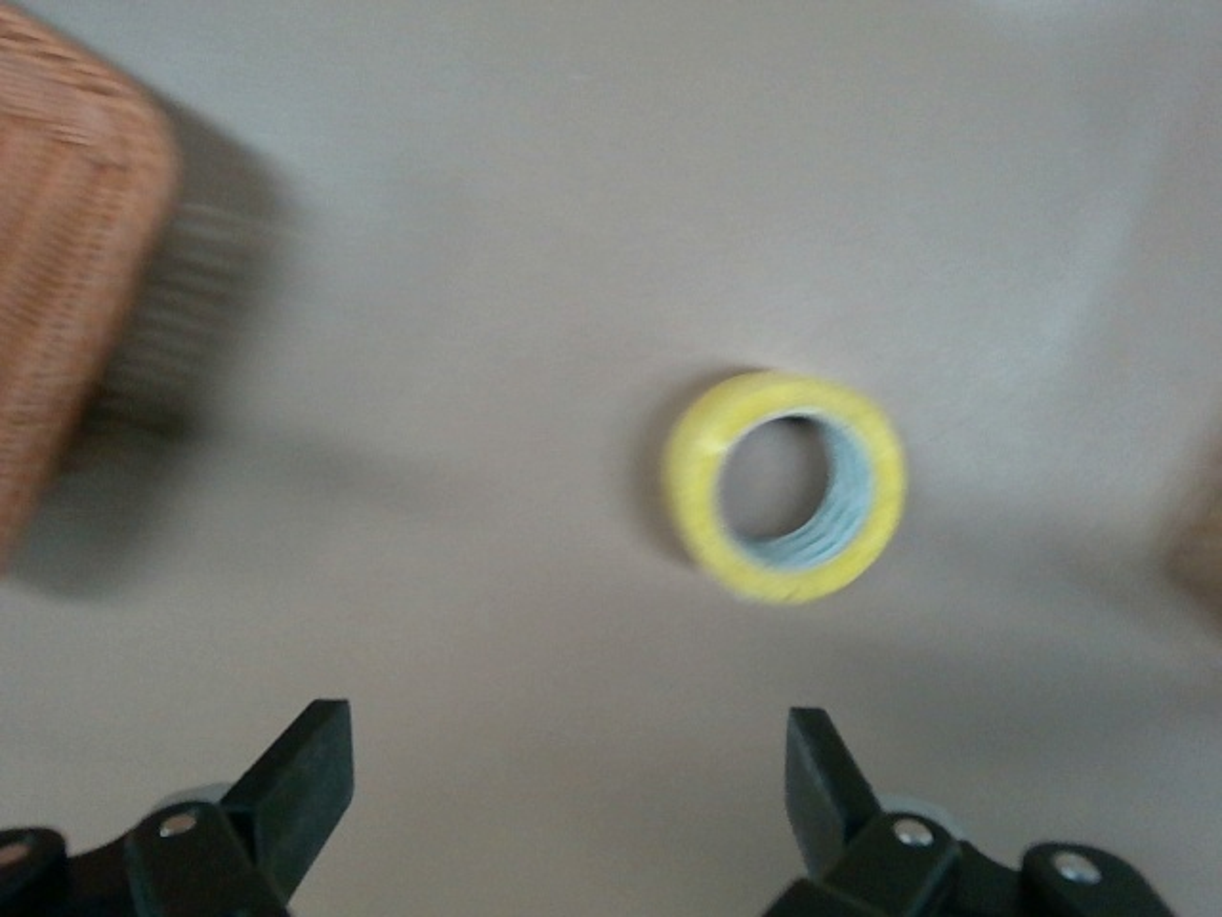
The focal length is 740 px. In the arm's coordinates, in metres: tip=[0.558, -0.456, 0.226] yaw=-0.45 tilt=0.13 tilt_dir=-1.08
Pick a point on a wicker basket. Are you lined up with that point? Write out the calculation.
Wicker basket: pixel (67, 230)
Going straight down, the gripper lands at: (552, 514)
Gap right in the picture ~ -0.216 m
Gap up in the picture ~ 0.146 m
Picture right, in the arm's axes = (cos(yaw), sin(yaw)) = (cos(-0.45), sin(-0.45)) = (0.900, -0.435)
Picture up, in the arm's axes = (-sin(yaw), cos(yaw)) = (0.435, 0.900)
Move = gap right * picture right + gap up * picture up = -0.216 * (0.900, -0.435) + 0.146 * (0.435, 0.900) = (-0.131, 0.225) m
Goal = tip + move = (0.558, -0.456) + (-0.131, 0.225) = (0.427, -0.231) m
Distance to move = sqrt((-0.131)**2 + 0.225**2) = 0.260 m
Lined up (within 0.02 m)? 0.260 >= 0.02, so no
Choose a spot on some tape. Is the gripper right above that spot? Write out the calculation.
Tape: pixel (785, 488)
Going straight down, the gripper lands at: (552, 514)
Gap right in the picture ~ 0.127 m
Gap up in the picture ~ 0.009 m
Picture right, in the arm's axes = (cos(yaw), sin(yaw)) = (cos(-0.45), sin(-0.45)) = (0.900, -0.435)
Picture up, in the arm's axes = (-sin(yaw), cos(yaw)) = (0.435, 0.900)
Move = gap right * picture right + gap up * picture up = 0.127 * (0.900, -0.435) + 0.009 * (0.435, 0.900) = (0.118, -0.047) m
Goal = tip + move = (0.558, -0.456) + (0.118, -0.047) = (0.676, -0.503) m
Distance to move = sqrt(0.118**2 + (-0.047)**2) = 0.127 m
Lined up (within 0.02 m)? 0.127 >= 0.02, so no
